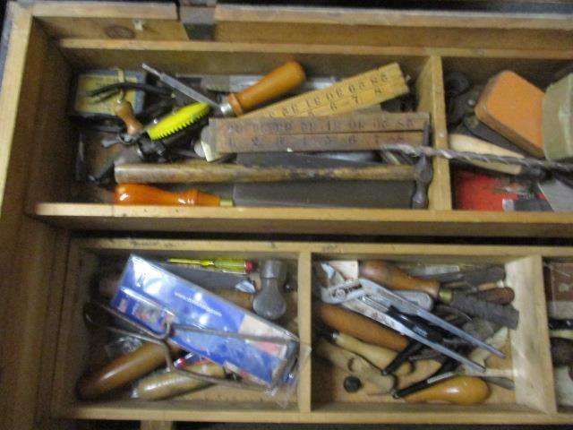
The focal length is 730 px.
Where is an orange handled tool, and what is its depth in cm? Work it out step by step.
Pixel: (166, 196)
Edges: (115, 193), (231, 202)
Apparent size = sqrt((231 - 115)**2 + (202 - 193)**2) = 116 px
Physical size ~ 12.3 cm
Depth = focal length * physical size / apparent size = 730 * 12.3 / 116 = 77.4 cm
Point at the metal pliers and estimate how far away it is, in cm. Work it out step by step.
Pixel: (402, 317)
Edges: (320, 288), (502, 356)
Apparent size = sqrt((502 - 320)**2 + (356 - 288)**2) = 194 px
Physical size ~ 21.8 cm
Depth = focal length * physical size / apparent size = 730 * 21.8 / 194 = 82.0 cm
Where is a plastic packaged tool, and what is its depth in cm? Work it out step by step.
Pixel: (207, 325)
Edges: (121, 280), (295, 372)
Apparent size = sqrt((295 - 121)**2 + (372 - 280)**2) = 197 px
Physical size ~ 21.2 cm
Depth = focal length * physical size / apparent size = 730 * 21.2 / 197 = 78.6 cm
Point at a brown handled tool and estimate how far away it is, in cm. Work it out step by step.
Pixel: (252, 172)
Edges: (117, 172), (413, 175)
Apparent size = sqrt((413 - 117)**2 + (175 - 172)**2) = 296 px
Physical size ~ 31.1 cm
Depth = focal length * physical size / apparent size = 730 * 31.1 / 296 = 76.7 cm
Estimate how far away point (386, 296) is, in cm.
81.4
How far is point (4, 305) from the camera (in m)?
0.708
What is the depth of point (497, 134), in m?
0.792
